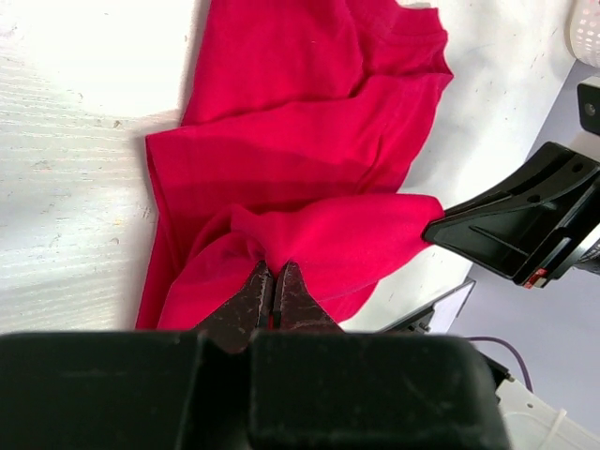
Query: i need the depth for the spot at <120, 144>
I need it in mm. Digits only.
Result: 157
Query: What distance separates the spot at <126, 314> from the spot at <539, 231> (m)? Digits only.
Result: 0.287
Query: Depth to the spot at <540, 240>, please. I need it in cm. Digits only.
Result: 27.0
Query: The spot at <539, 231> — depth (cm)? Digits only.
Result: 27.1
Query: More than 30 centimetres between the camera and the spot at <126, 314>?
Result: no
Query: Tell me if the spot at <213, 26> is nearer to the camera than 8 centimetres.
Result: no
